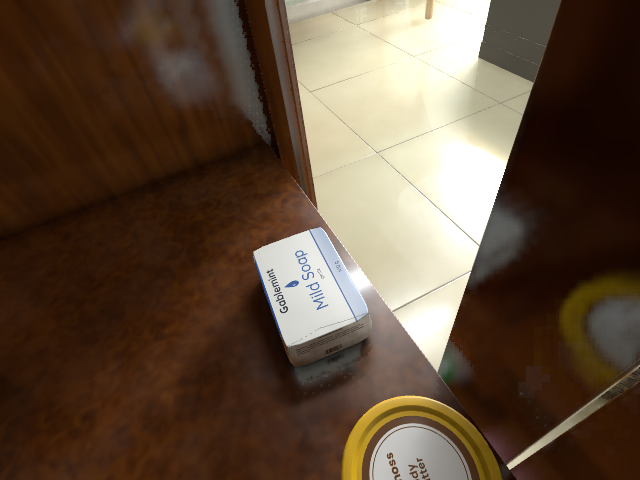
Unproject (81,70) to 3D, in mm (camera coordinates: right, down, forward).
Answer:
(-206, -146, 316)

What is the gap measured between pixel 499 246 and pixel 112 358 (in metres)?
0.274

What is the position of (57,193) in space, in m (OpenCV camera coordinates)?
(-0.268, -0.047, 0.373)

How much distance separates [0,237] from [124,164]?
145mm

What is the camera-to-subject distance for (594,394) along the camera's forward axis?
0.464ft

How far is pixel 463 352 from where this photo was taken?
228 mm

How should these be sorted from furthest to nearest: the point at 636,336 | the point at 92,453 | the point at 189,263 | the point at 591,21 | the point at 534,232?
the point at 189,263 → the point at 92,453 → the point at 534,232 → the point at 636,336 → the point at 591,21

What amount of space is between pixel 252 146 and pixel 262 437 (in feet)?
1.047

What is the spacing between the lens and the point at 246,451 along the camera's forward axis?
22.3 cm

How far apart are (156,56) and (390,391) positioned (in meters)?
0.344

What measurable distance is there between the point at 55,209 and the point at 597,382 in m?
0.461

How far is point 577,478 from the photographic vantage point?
0.568 feet

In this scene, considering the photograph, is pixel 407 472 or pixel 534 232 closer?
pixel 534 232

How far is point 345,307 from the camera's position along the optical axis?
24.3 cm

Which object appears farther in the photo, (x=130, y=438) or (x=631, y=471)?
(x=130, y=438)

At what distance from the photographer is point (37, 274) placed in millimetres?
340

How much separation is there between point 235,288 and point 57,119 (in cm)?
22.6

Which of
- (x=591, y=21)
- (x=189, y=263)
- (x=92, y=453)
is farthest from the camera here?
(x=189, y=263)

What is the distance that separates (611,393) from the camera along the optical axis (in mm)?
729

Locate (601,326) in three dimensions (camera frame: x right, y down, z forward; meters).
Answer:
(0.097, 0.030, 0.125)

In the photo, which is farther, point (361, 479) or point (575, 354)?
point (361, 479)

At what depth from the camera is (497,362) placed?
0.643ft

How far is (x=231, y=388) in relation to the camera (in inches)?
9.82
